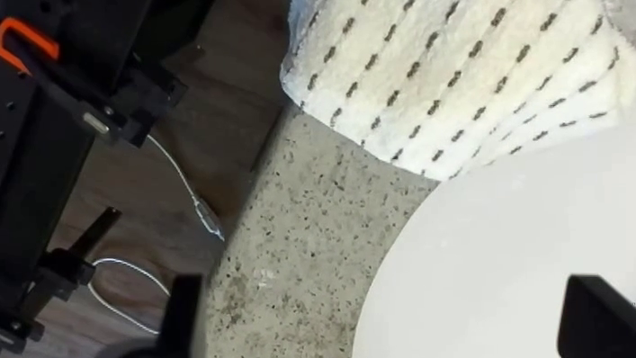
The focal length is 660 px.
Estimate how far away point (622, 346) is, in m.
0.133
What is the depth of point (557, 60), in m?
0.329
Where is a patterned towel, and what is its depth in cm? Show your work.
Position in the image: (450, 41)
Opposite edges: (290, 40), (627, 40)
Span in pixels = 627 - 290 = 337 px
True span: about 17.6 cm
Distance from the camera = focal length * true span / span in pixels = 660 * 17.6 / 337 = 34.5 cm
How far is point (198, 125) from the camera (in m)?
1.298
